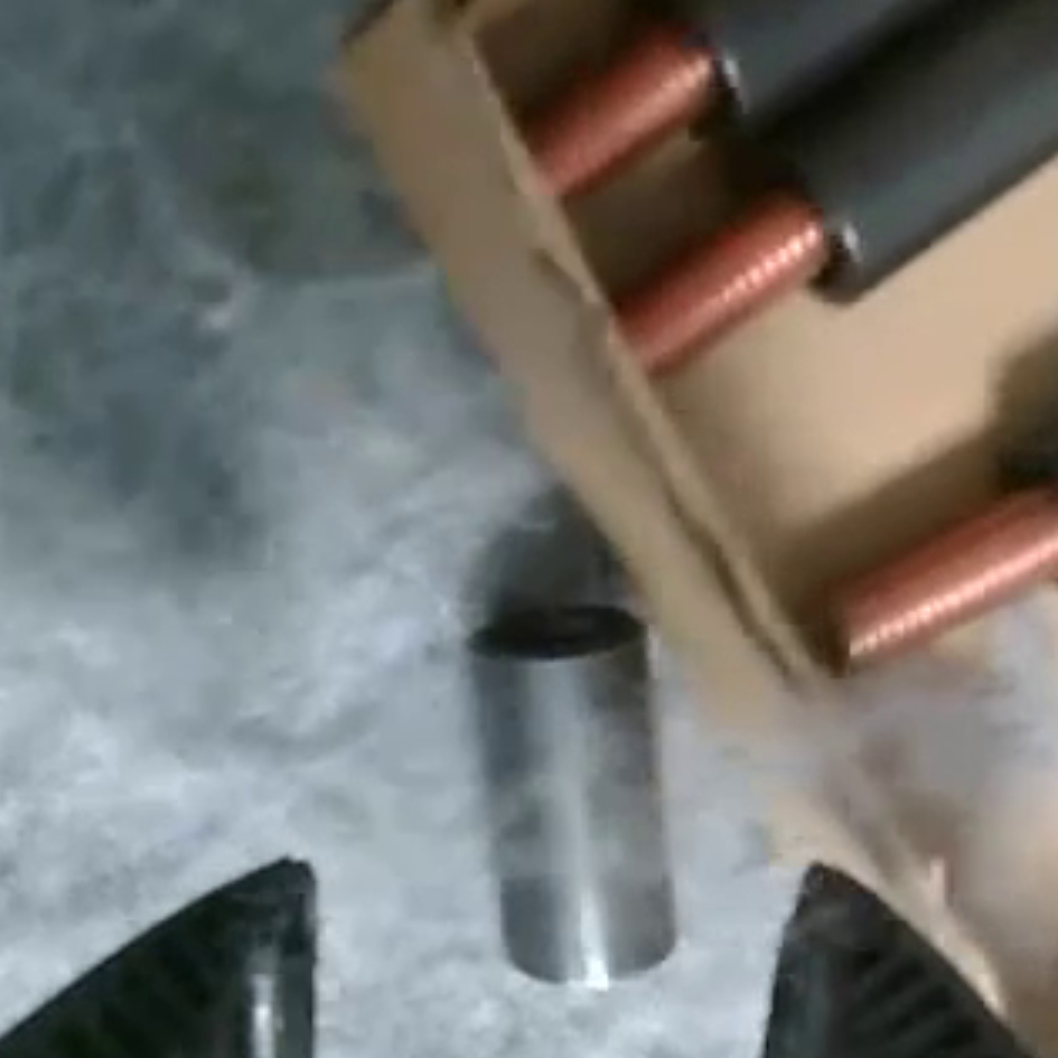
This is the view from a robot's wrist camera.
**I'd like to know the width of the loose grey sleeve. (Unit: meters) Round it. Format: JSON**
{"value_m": 0.02}

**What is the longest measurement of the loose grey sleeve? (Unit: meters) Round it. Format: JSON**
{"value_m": 0.04}

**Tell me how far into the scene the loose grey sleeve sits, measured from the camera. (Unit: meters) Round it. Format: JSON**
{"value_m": 0.15}

